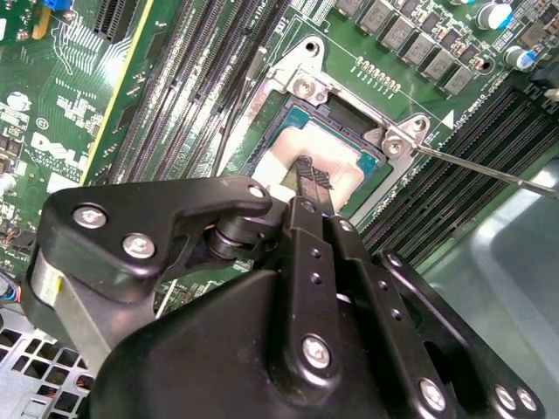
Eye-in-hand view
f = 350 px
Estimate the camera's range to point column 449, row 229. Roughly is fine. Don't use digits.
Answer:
one hundred seventy-five millimetres
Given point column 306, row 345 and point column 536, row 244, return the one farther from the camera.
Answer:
point column 536, row 244
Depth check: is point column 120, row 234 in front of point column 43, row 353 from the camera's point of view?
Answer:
yes
